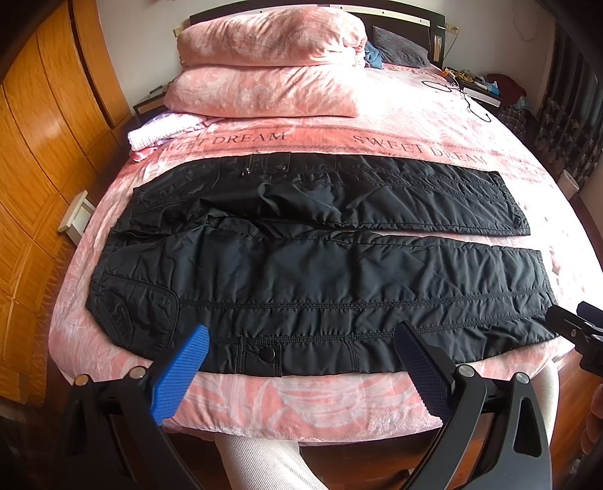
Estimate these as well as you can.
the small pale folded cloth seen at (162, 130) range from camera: 56.2 cm
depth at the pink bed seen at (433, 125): 57.8 cm
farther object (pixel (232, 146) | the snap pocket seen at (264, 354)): pixel (232, 146)
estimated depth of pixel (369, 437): 21.3 cm
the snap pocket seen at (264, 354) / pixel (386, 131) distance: 61.3 cm
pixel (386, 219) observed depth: 36.1 cm
